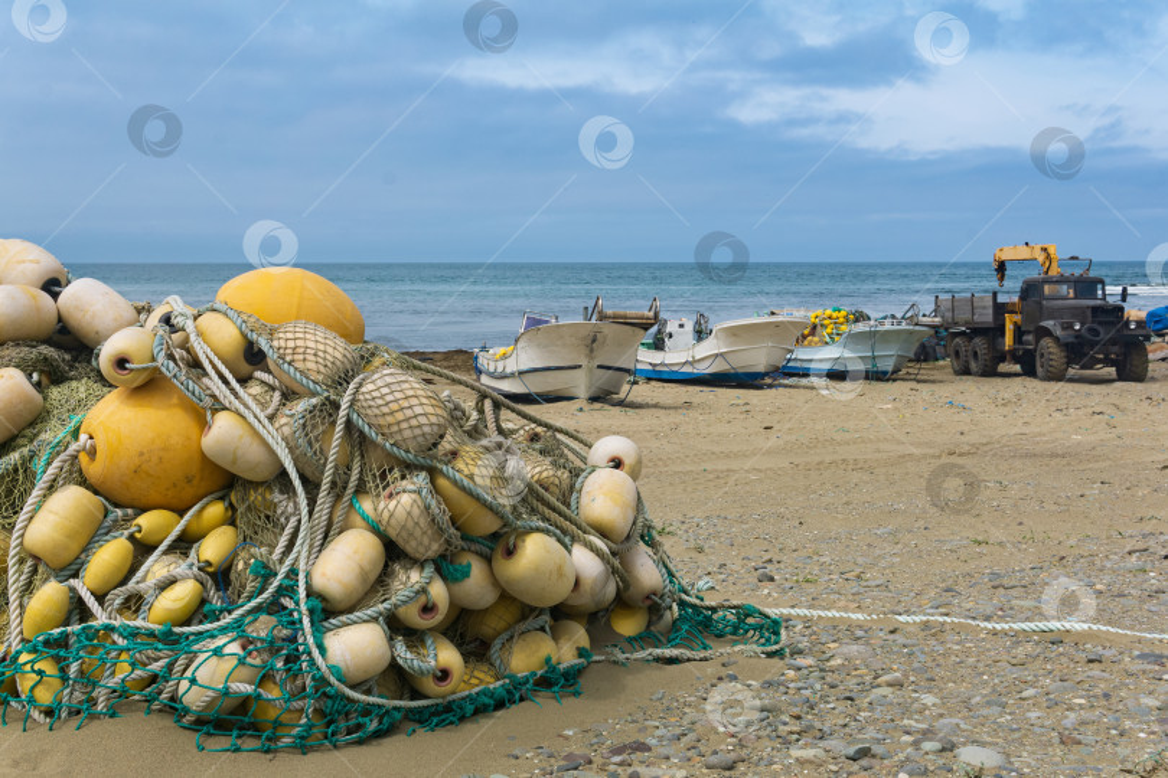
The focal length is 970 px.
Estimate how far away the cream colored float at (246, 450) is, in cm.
381.8
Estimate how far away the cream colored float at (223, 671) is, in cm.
345.3
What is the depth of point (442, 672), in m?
3.689
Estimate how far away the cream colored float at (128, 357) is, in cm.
393.8
